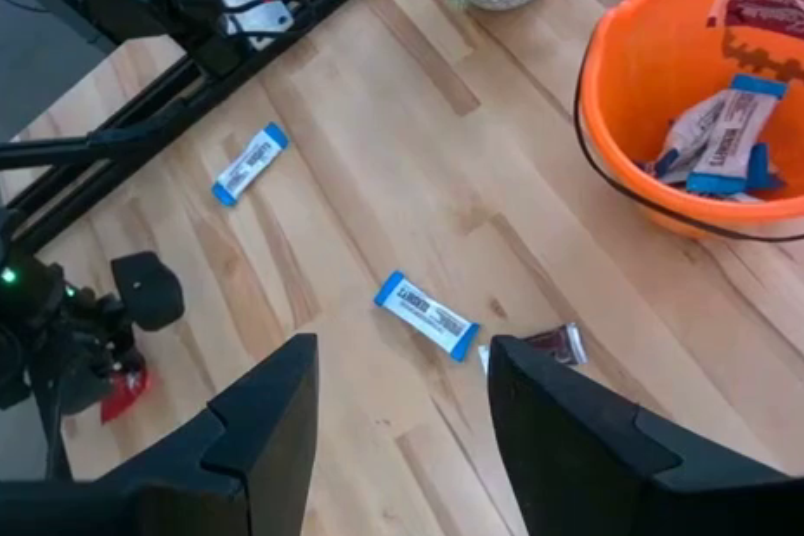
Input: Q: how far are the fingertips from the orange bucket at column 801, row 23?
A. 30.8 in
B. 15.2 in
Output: B. 15.2 in
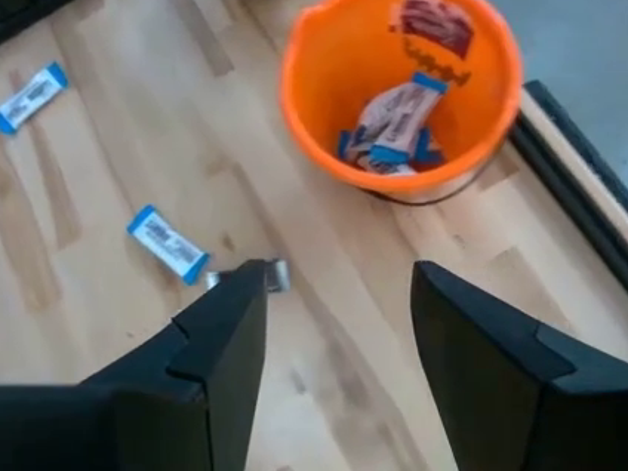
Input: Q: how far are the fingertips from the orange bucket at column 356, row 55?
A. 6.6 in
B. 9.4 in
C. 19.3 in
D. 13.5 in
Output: D. 13.5 in
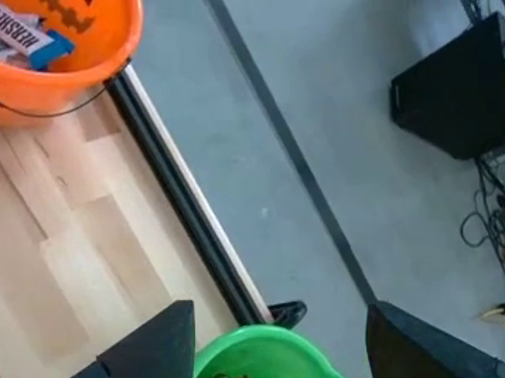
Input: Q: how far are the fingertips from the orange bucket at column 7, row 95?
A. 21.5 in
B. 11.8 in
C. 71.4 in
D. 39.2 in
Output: B. 11.8 in
